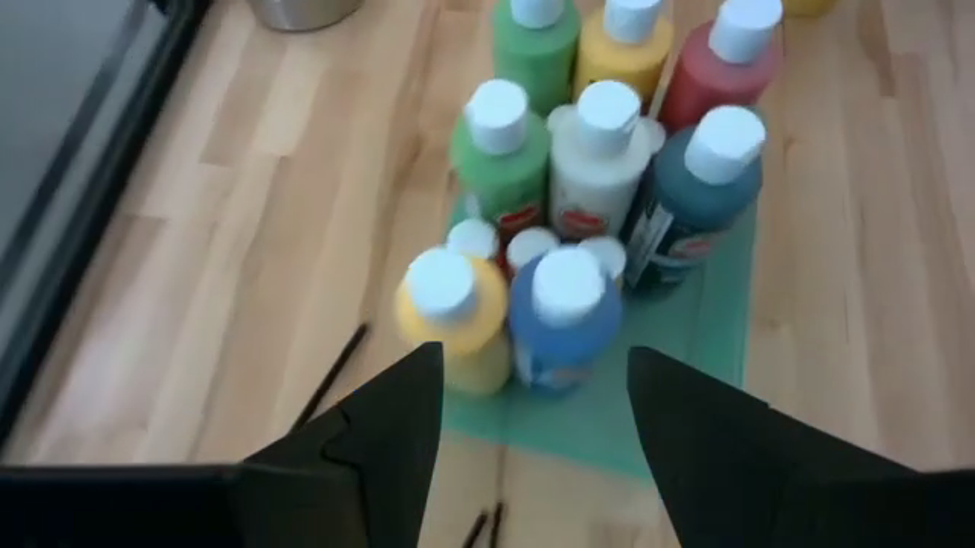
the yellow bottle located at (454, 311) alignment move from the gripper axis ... left 2 centimetres and down 2 centimetres
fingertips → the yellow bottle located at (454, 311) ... 9 centimetres
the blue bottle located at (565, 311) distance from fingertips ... 8 centimetres
